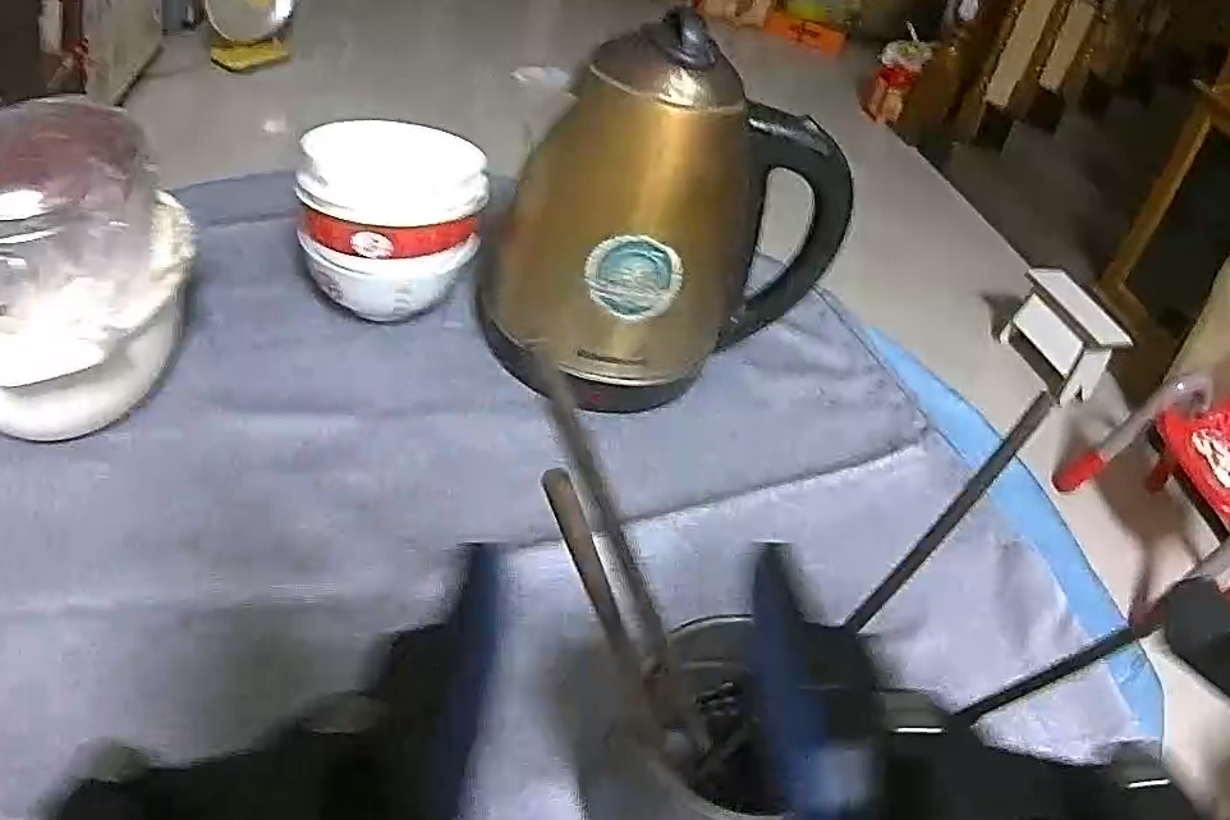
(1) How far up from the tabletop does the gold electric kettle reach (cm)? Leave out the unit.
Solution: 21.4
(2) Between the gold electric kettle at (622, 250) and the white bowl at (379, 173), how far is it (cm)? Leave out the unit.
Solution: 15.4
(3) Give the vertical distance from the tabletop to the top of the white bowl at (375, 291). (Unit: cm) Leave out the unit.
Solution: 6.4
